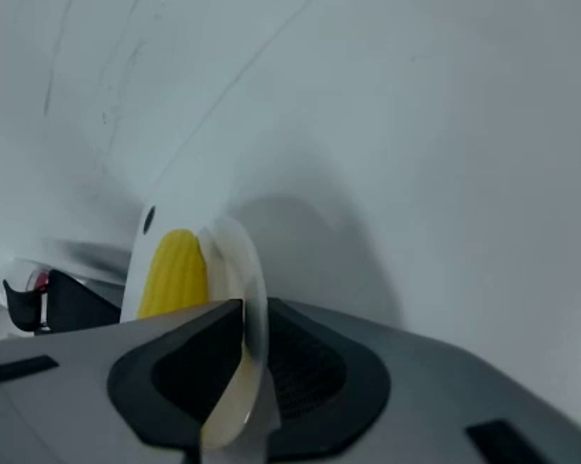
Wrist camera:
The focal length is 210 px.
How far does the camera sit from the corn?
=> About 13.8cm.
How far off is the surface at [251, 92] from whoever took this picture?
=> It's about 24.1cm away.
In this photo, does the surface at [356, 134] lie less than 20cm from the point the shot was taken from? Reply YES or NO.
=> YES
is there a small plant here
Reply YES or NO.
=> NO
